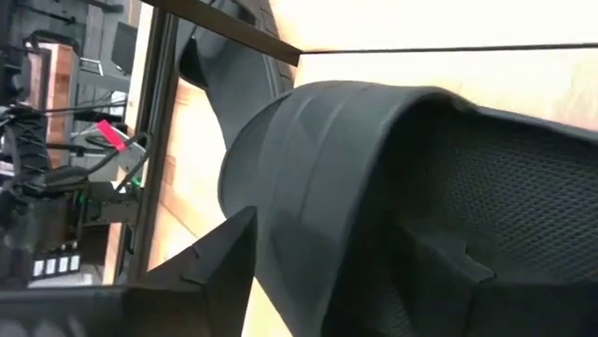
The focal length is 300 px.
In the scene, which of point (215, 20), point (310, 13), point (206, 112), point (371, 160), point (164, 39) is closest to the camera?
point (371, 160)

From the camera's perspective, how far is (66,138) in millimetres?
1144

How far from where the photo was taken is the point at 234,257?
0.244 ft

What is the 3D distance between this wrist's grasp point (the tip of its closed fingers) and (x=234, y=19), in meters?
0.099

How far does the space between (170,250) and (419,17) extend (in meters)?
0.376

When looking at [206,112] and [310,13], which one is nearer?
[310,13]

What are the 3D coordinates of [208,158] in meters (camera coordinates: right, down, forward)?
(-0.098, -0.007, 0.337)

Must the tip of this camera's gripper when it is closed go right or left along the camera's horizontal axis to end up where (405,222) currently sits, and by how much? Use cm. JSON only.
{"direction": "right", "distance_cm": 2.1}

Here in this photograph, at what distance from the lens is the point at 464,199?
0.307 ft

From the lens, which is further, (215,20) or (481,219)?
(215,20)

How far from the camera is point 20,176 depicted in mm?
351

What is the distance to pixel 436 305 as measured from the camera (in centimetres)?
7.1

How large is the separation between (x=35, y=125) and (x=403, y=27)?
56.3cm

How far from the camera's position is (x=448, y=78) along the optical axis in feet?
0.405

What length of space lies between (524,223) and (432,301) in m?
0.034

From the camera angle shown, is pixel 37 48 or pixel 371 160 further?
pixel 37 48

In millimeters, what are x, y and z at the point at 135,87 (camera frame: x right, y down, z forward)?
(-268, -128, 500)

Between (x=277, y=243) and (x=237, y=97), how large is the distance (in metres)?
0.175

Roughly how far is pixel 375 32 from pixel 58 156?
1342 millimetres

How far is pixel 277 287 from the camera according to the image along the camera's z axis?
4.34 inches

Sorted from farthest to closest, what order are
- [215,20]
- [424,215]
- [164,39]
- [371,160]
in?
[164,39], [215,20], [424,215], [371,160]

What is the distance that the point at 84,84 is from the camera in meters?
1.222

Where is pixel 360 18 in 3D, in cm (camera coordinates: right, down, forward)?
(4.3, -10.1, 20.9)

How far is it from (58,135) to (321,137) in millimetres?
1367

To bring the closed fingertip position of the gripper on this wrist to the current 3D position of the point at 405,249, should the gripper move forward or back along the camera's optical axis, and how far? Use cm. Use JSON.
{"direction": "back", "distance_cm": 2.3}

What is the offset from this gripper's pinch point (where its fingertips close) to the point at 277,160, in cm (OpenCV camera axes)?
(-1.8, -2.0, 0.7)

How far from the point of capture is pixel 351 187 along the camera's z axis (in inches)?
3.36
